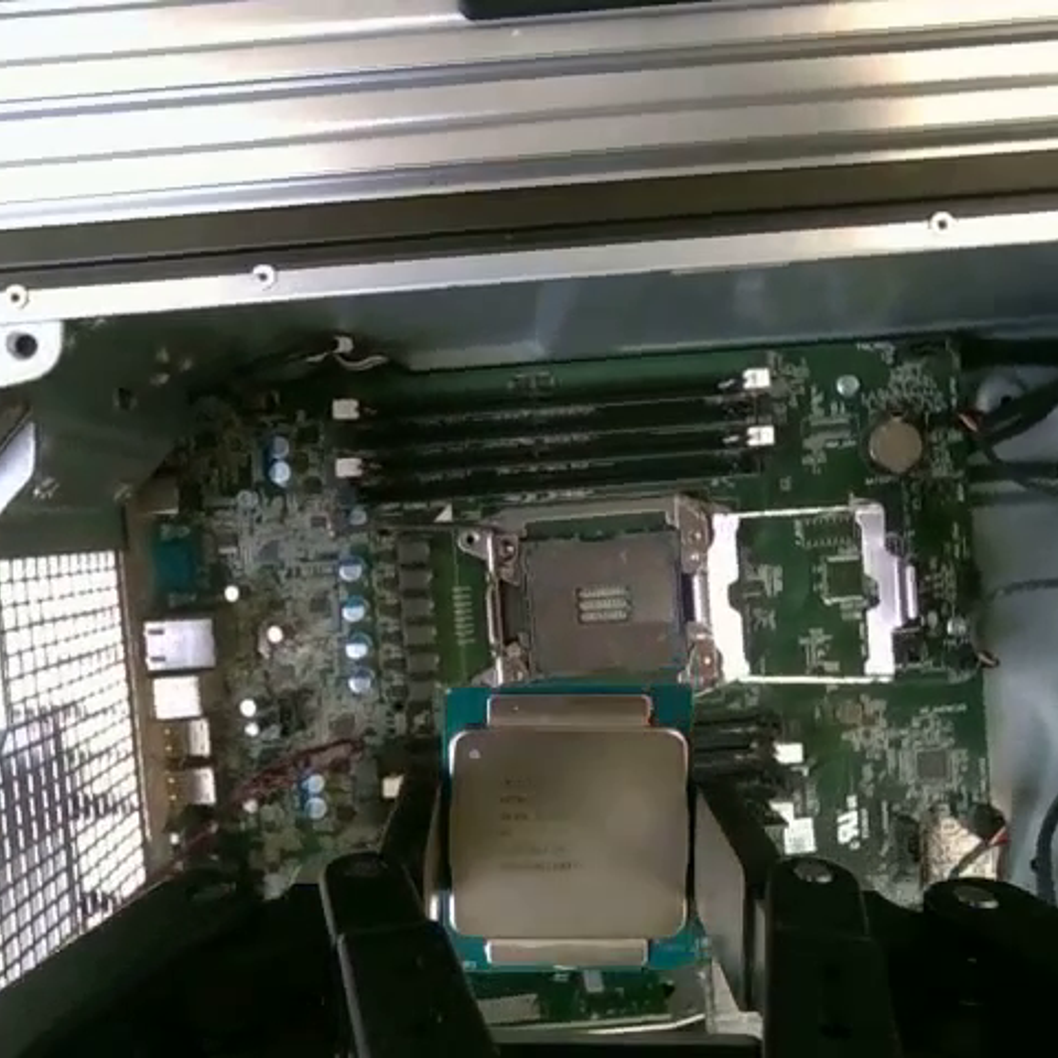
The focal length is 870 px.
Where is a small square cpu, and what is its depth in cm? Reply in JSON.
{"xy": [567, 843], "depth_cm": 15.3}
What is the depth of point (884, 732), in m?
0.329
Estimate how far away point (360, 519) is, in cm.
31.7
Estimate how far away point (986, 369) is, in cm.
34.1
